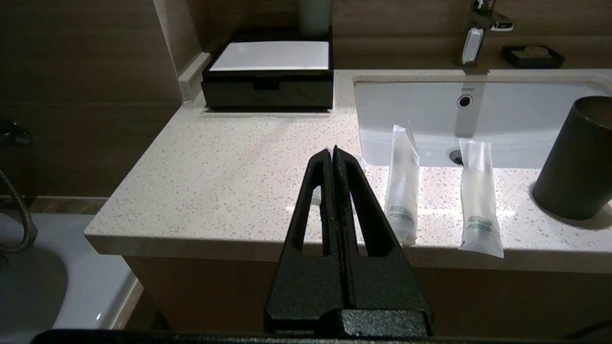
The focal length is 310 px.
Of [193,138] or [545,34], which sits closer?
[193,138]

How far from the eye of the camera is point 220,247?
0.335 metres

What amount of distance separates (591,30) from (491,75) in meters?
0.249

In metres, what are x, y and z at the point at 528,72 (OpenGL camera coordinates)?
(0.444, 0.207, -0.622)

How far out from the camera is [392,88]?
64.8cm

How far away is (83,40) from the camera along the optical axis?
1.673 feet

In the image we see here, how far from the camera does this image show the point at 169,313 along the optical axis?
0.495 m

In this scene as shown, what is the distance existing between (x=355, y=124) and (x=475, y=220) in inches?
9.59

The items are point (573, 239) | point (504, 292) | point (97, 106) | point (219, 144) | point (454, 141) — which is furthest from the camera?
point (454, 141)

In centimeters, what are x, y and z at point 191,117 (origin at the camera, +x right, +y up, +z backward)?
(-19.4, 9.8, -52.5)

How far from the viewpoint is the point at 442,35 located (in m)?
0.679

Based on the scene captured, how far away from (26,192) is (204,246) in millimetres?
725

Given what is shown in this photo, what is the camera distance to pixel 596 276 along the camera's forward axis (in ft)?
1.100

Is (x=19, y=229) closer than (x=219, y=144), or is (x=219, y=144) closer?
(x=219, y=144)

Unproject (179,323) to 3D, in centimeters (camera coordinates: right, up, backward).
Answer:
(-21.3, -24.6, -51.8)

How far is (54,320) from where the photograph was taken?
55.4cm

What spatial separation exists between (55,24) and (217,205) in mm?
425

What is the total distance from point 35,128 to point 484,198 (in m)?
0.812

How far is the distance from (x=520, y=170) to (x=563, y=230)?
95mm

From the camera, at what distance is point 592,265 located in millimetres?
315

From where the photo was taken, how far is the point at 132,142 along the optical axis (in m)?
0.639

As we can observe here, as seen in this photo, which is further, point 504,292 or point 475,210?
point 504,292

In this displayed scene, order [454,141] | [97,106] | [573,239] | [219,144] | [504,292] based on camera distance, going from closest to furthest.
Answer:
[573,239], [504,292], [219,144], [97,106], [454,141]
